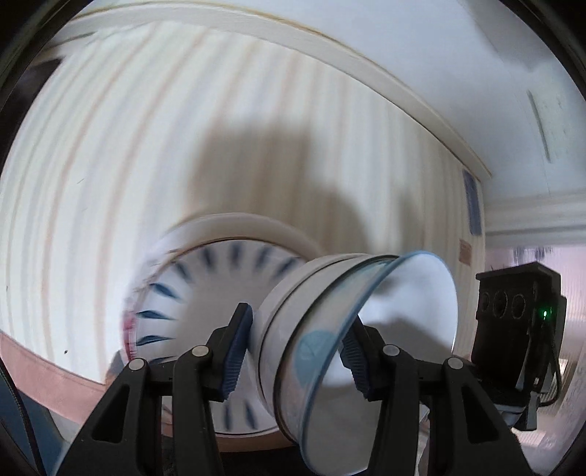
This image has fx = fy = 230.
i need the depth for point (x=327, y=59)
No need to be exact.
approx. 248 mm
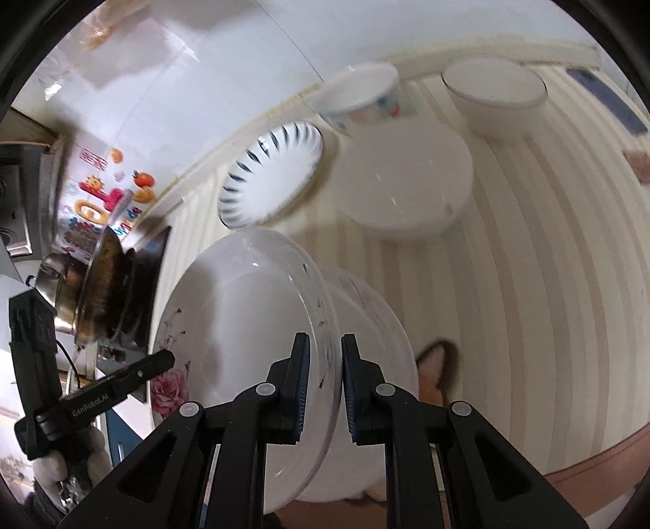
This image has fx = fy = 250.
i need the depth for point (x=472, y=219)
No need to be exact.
approx. 187 mm
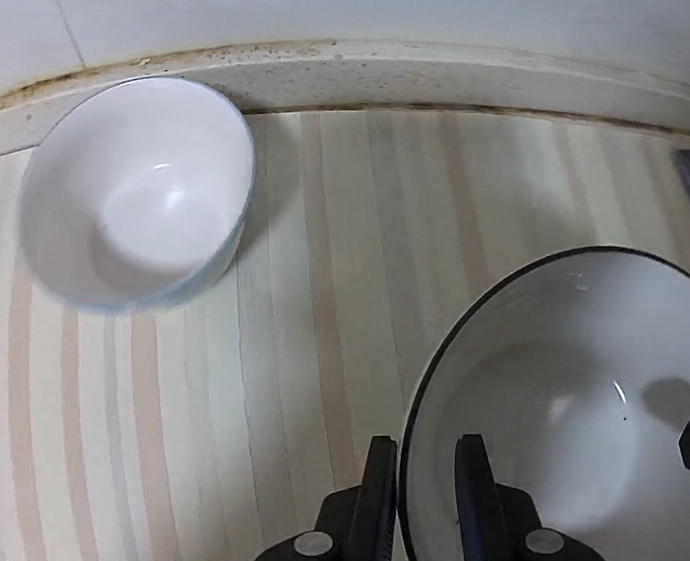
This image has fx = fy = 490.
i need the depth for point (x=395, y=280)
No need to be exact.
approx. 263 mm
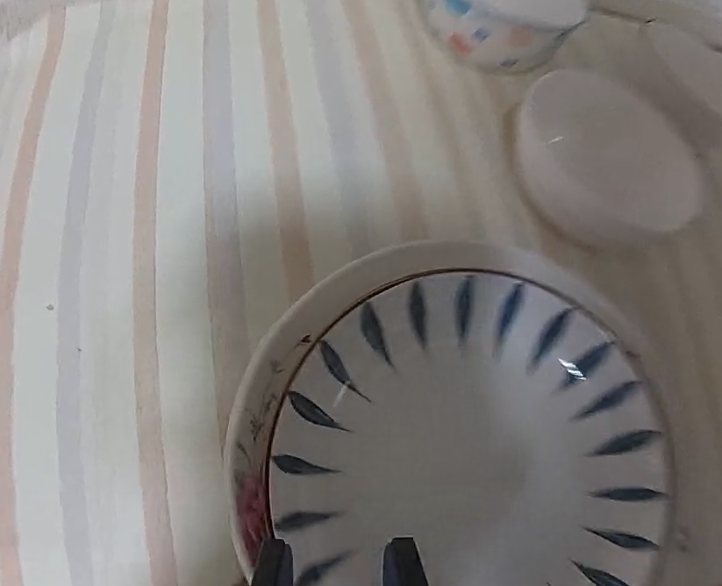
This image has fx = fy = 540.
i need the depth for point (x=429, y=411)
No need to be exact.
approx. 232 mm
